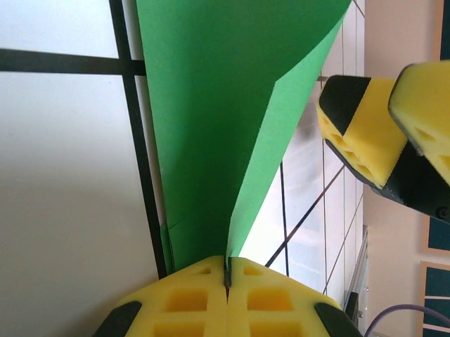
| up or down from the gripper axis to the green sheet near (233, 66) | up |
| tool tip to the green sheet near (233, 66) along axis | 0.008 meters |
